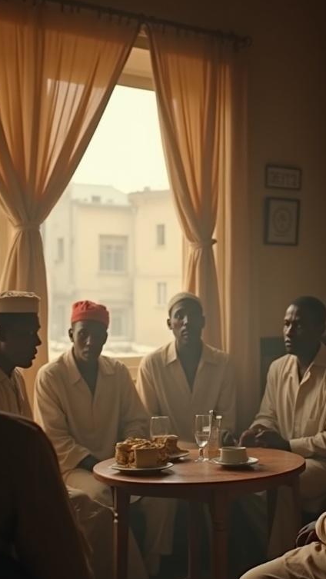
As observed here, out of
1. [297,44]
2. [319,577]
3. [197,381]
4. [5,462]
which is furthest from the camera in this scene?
[297,44]

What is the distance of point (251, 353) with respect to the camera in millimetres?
5171

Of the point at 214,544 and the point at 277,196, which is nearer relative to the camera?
the point at 214,544

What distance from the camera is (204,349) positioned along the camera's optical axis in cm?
476

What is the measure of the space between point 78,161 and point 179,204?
0.70 metres

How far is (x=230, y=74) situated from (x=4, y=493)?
154 inches

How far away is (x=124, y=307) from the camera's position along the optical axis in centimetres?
540

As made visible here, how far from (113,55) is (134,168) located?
82 centimetres

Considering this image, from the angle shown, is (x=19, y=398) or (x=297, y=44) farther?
(x=297, y=44)

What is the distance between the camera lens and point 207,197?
5055mm

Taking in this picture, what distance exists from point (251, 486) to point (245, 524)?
4.05 ft

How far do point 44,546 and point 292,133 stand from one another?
13.8 ft

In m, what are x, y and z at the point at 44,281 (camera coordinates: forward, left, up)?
(4.46, 0.61, 0.04)

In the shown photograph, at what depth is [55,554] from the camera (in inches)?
69.0

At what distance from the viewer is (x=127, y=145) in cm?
535

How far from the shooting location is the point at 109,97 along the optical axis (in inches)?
186

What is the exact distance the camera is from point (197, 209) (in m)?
5.04

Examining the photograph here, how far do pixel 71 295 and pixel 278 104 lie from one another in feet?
5.83

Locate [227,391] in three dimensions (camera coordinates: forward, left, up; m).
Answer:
(4.76, -0.36, -0.57)

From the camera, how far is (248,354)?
203 inches

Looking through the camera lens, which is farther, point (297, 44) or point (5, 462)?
point (297, 44)

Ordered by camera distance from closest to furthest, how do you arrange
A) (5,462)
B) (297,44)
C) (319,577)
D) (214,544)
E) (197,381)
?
(5,462), (319,577), (214,544), (197,381), (297,44)

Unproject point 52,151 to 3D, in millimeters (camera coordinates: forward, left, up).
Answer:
(4553, 576, 720)
